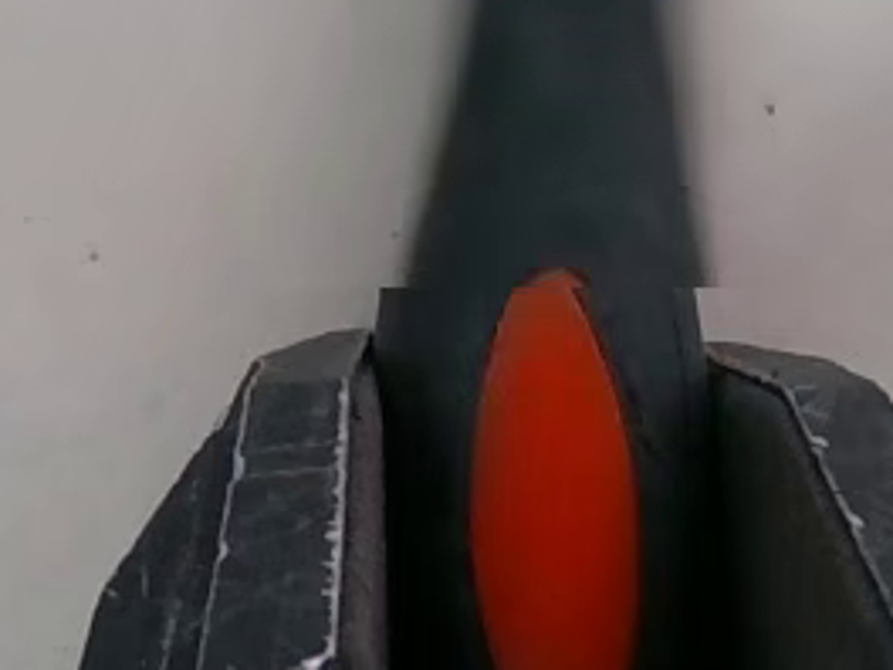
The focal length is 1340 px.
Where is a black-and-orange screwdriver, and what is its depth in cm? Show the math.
Pixel: (556, 384)
Endpoints: (411, 263), (698, 255)
Size in pixels = sqrt((698 - 411)**2 + (263 - 255)**2) = 287 px
Real size ~ 2.1 cm
Depth = focal length * real size / size in pixels = 1340 * 2.1 / 287 = 9.8 cm
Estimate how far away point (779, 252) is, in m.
0.099
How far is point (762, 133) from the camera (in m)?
0.102
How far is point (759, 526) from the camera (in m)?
0.087
